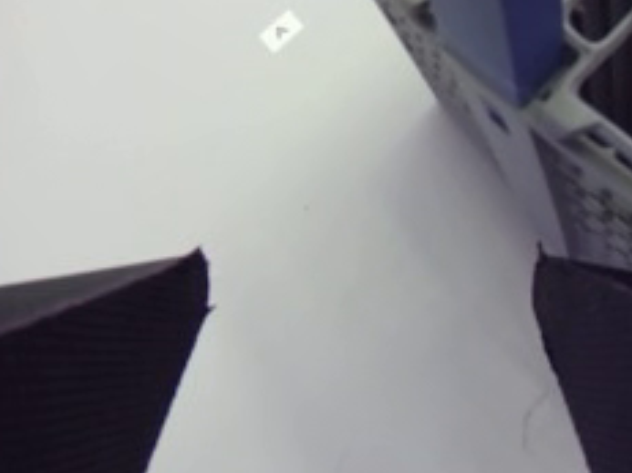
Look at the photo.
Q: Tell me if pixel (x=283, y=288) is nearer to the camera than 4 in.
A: No.
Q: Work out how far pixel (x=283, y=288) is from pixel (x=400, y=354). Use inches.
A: 2.0 in.
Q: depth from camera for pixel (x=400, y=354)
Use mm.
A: 207 mm.
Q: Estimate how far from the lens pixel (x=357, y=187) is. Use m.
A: 0.229 m.
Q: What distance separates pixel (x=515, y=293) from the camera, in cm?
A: 19.5 cm.
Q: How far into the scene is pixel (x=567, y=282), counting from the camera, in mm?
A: 92 mm.
